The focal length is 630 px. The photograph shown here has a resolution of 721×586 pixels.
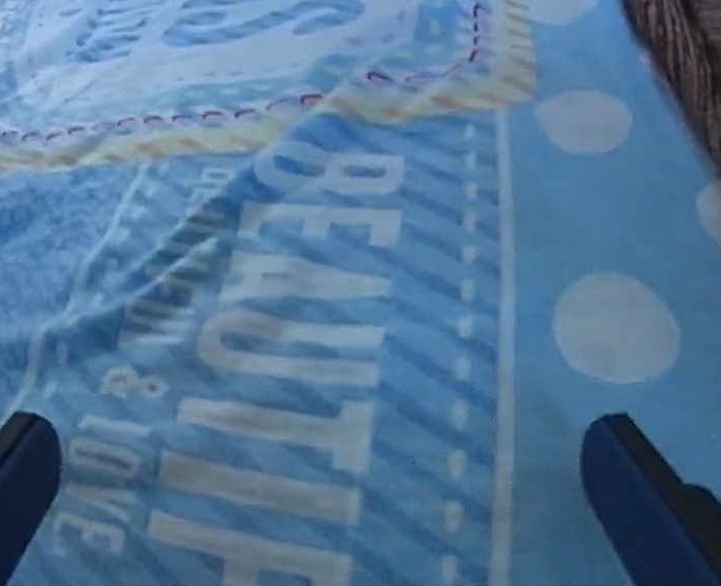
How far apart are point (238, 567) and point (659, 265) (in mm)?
117

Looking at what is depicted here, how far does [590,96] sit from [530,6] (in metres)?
0.06

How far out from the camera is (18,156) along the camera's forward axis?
0.22 m

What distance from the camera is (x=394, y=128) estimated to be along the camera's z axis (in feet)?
0.61

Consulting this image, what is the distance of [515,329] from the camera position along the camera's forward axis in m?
0.14

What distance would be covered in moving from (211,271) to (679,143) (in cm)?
13.9

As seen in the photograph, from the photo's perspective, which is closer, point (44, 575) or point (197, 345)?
point (44, 575)

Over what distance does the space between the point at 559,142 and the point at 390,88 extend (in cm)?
6.0

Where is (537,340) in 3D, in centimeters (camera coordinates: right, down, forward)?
(4.0, 1.1, 13.6)

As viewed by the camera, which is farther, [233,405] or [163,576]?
[233,405]

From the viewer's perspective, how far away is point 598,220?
153mm

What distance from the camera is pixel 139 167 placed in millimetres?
199

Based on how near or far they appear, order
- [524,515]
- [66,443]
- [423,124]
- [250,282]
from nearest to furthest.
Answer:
1. [524,515]
2. [66,443]
3. [250,282]
4. [423,124]

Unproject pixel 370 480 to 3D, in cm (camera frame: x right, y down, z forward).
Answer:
(0.2, 3.8, 12.4)

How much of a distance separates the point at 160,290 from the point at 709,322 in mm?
139

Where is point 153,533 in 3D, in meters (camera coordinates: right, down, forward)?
(-0.043, 0.052, 0.122)

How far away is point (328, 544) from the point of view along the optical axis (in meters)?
0.12

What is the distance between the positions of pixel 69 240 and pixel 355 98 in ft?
0.34

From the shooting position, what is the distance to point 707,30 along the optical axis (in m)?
0.19

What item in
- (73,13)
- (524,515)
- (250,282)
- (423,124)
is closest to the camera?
(524,515)

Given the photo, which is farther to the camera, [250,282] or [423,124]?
[423,124]

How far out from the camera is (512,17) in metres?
0.21

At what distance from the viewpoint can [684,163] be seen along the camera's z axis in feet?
0.52
